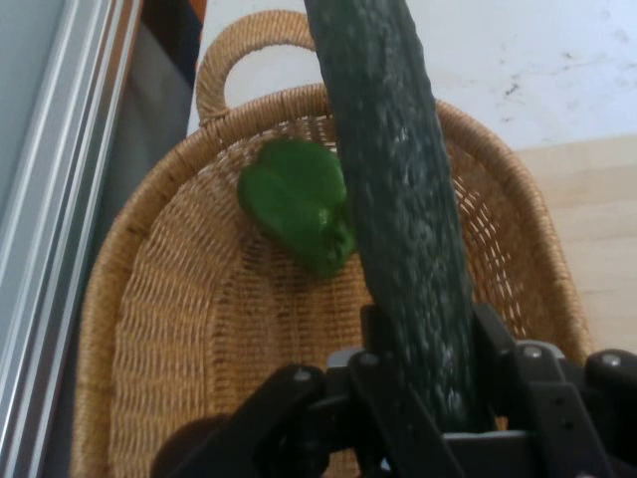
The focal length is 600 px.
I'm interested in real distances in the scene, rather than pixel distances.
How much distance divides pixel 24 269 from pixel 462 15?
372 mm

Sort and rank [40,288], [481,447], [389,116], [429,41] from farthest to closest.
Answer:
[429,41] > [40,288] > [389,116] > [481,447]

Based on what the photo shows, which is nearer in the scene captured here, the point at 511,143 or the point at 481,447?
the point at 481,447

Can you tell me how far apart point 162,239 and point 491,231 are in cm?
20.3

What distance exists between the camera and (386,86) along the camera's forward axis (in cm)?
15.2

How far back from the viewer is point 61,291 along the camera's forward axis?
1.348 ft

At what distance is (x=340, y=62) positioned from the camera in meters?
0.155

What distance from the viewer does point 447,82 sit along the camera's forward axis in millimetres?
453

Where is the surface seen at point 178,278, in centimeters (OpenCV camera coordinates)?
(-9.2, 2.6, 39.4)

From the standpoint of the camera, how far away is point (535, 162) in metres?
0.394

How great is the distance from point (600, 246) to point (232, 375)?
236 millimetres

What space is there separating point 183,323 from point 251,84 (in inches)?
8.84

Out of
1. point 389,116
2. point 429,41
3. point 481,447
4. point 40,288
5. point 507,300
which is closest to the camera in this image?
point 481,447

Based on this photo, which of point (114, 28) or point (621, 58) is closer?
point (621, 58)

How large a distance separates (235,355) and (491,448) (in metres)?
0.291

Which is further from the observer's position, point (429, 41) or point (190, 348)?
point (429, 41)

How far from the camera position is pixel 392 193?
153 mm

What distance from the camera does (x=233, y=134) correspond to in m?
0.389

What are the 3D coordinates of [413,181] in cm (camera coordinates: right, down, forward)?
(2.4, -1.5, 15.5)

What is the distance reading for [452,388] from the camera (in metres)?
0.154

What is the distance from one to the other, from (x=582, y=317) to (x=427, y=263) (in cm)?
15.7

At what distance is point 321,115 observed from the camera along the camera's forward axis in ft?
1.285

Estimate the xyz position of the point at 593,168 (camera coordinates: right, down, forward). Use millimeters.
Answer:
(171, -43, 379)
